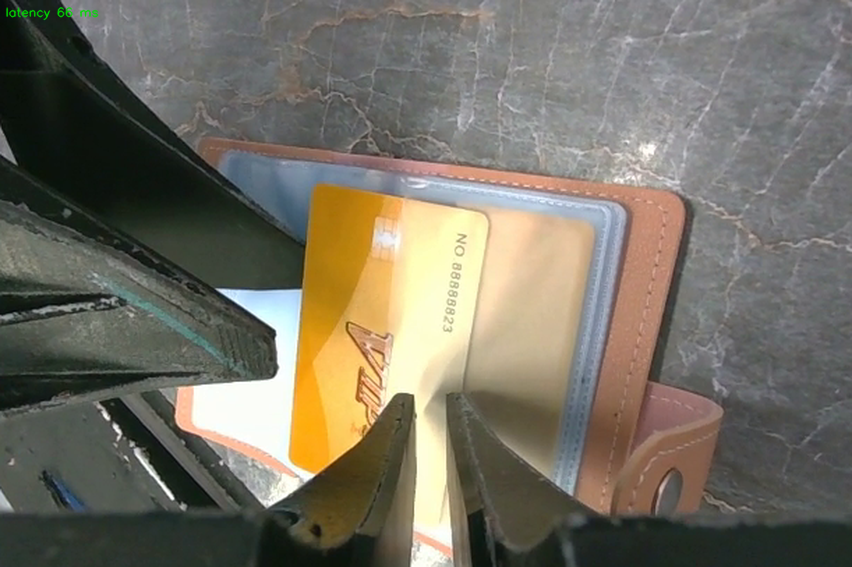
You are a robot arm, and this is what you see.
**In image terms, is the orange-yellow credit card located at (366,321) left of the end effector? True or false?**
true

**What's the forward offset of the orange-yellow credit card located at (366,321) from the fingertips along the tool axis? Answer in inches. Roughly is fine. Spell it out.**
one inch

